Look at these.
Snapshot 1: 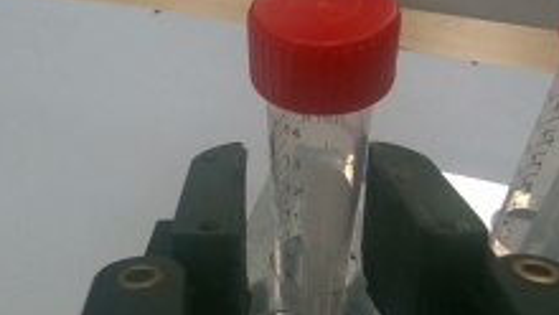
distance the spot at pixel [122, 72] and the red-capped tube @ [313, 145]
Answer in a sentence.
It comes to 25.2 centimeters.

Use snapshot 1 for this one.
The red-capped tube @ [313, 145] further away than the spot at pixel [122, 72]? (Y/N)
N.

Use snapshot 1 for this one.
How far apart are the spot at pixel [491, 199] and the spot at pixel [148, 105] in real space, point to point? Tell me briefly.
17.3 centimeters or so.

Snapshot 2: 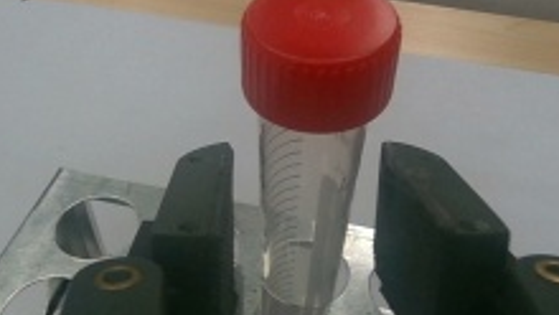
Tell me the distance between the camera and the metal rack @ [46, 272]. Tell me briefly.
Roughly 11.0 centimeters from the viewpoint.

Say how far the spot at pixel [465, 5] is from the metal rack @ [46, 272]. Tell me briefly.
roughly 186.9 centimeters

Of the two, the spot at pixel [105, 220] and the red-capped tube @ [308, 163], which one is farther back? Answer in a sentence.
I think the spot at pixel [105, 220].

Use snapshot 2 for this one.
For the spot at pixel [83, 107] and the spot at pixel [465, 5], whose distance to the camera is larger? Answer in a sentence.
The spot at pixel [465, 5] is deeper.

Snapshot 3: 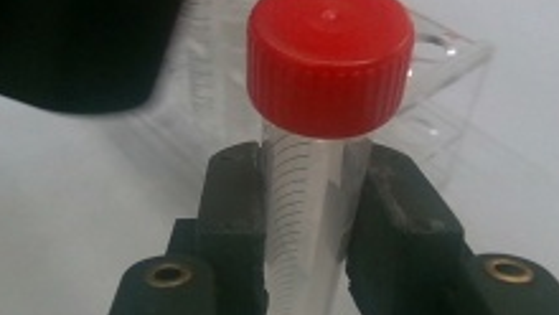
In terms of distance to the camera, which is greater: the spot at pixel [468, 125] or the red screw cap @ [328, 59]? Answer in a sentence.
The spot at pixel [468, 125] lies farther out.

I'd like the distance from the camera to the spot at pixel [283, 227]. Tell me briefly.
Roughly 8.6 centimeters from the viewpoint.

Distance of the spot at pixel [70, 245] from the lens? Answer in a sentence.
I'd say 22.0 centimeters.

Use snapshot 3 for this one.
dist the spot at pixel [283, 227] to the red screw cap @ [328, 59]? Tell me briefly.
Around 3.3 centimeters, point to point.

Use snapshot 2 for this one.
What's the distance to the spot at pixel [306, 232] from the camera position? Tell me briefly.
Depth: 8.2 centimeters.

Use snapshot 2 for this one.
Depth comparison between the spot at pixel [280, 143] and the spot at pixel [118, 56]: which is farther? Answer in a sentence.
The spot at pixel [118, 56] lies farther out.

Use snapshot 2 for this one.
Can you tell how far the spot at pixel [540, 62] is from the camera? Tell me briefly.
Somewhere near 35.1 centimeters.

